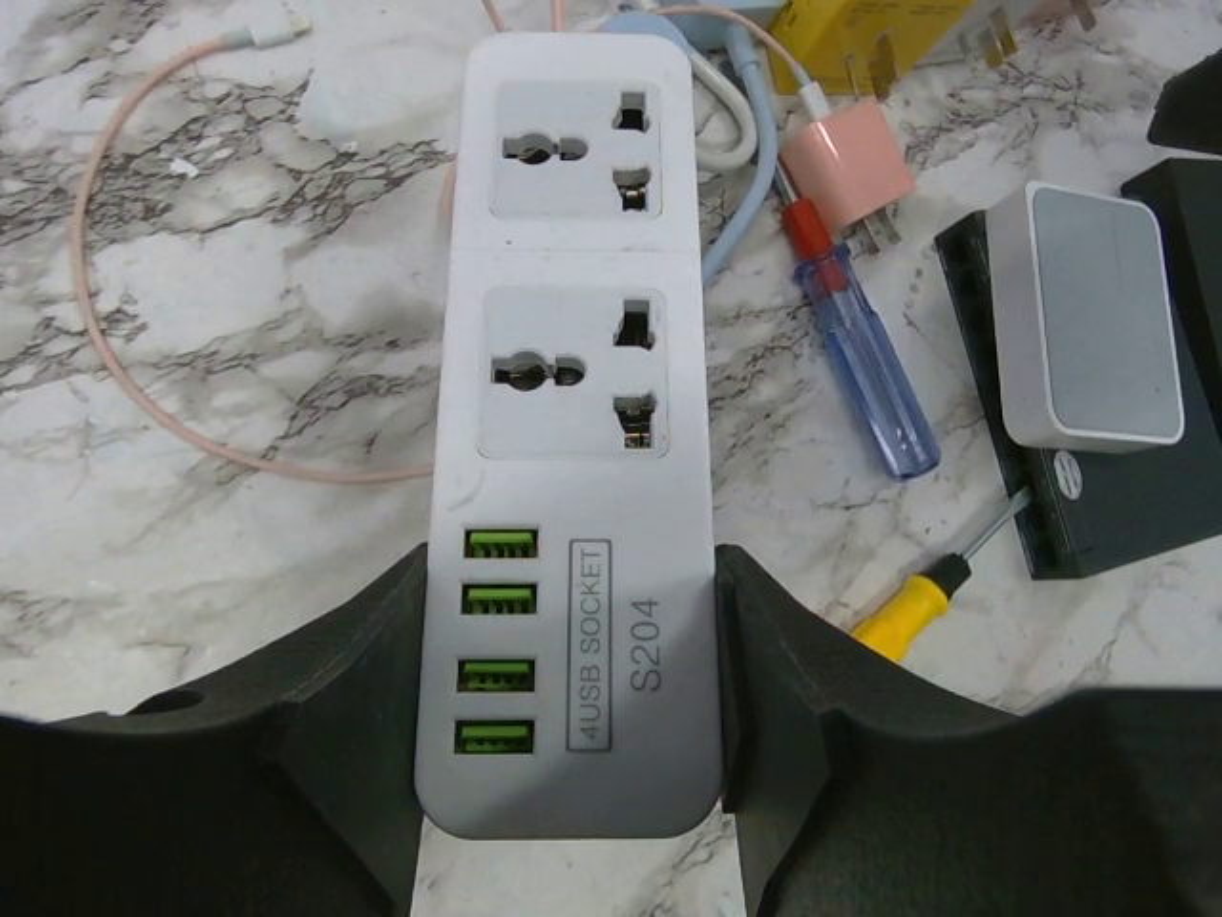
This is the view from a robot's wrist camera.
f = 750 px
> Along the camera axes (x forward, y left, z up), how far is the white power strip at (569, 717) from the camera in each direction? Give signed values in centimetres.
(11.8, 0.7, -3.9)
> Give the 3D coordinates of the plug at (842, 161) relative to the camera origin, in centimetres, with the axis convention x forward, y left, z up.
(29.8, -9.0, 12.3)
